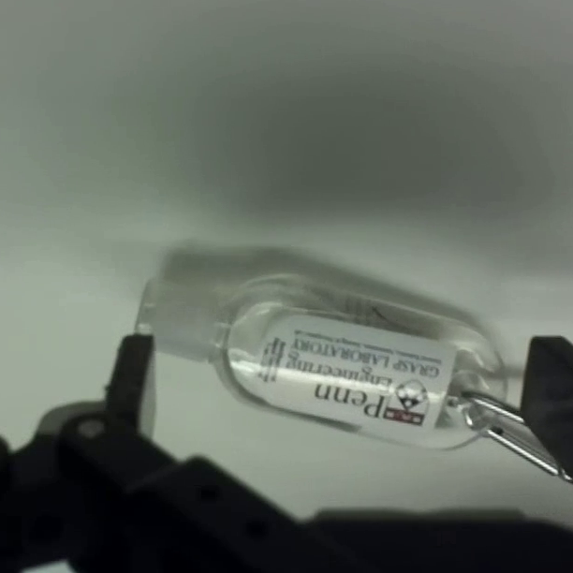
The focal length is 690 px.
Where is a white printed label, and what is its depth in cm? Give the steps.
Location: (348, 373)
Opposite edges: (260, 355), (445, 396)
Size in pixels = √((445 − 260)² + (396 − 355)²) = 189 px
True size ≈ 4.8 cm
Distance = focal length × true size ÷ size in pixels = 690 × 4.8 ÷ 189 = 17.5 cm
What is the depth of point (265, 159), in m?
0.184
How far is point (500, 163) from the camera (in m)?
0.172
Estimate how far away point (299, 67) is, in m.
0.174
